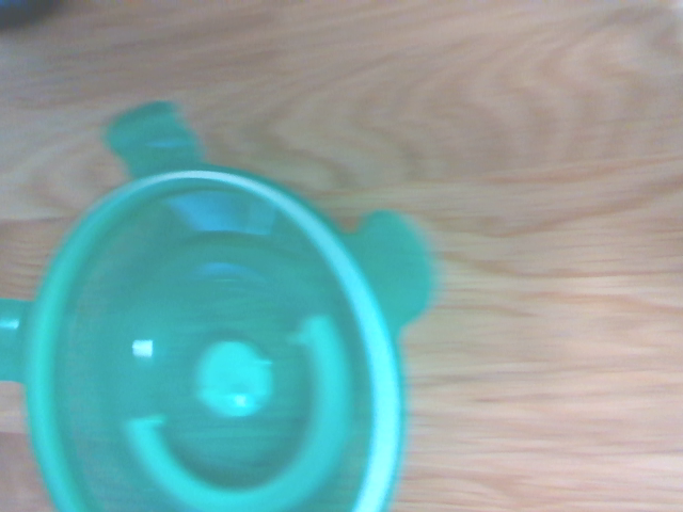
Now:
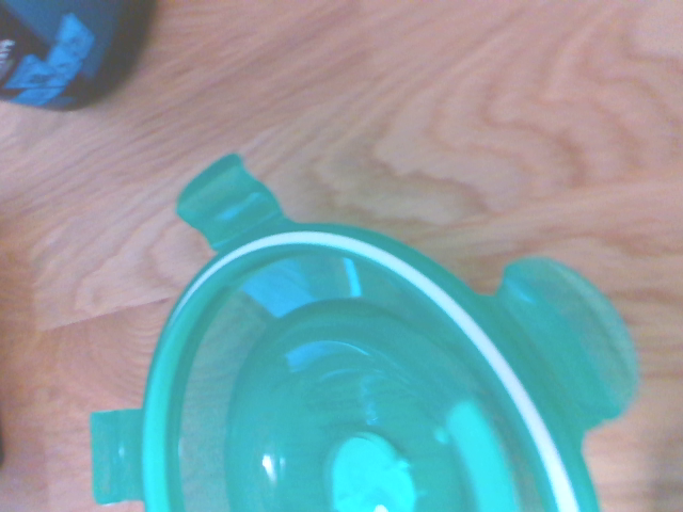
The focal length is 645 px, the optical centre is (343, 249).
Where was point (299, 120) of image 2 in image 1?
[213, 90]
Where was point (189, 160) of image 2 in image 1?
[100, 101]
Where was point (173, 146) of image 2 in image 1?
[85, 86]
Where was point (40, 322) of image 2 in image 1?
out of view
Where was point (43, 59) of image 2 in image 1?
out of view
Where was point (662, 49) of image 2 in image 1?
[478, 101]
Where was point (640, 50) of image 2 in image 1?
[466, 99]
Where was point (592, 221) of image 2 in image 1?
[420, 203]
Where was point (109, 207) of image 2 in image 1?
[4, 128]
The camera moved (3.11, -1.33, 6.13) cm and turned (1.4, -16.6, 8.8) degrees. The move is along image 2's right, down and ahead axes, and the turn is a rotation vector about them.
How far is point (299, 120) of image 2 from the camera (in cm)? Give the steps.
Match in image 1: (213, 90)
Lens distortion: small
With the camera's turn undone = (213, 90) rotated by (-1.4, 16.6, -8.8) degrees = (380, 117)
Disparity in x = 380 - 299 = 81 px
Pixels from centre = 380 - 343 = 37 px
Depth = (focal length · move right - pixels from centre · move ahead) / disparity = (645 · 3.11 - 37 · 6.13) / 81 = (2005.95 - 226.81) / 81 = 1779.14 / 81 = 22.0 cm
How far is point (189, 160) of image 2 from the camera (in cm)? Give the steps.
Match in image 1: (100, 101)
Lens distortion: small
With the camera's turn undone = (100, 101) rotated by (-1.4, 16.6, -8.8) degrees = (281, 149)
Disparity in x = 281 - 189 = 92 px
Pixels from centre = 281 - 343 = -62 px
Depth = (focal length · move right - pixels from centre · move ahead) / disparity = (645 · 3.11 - (-62) · 6.13) / 92 = (2005.95 - (-380.06)) / 92 = 2386.01 / 92 = 25.9 cm
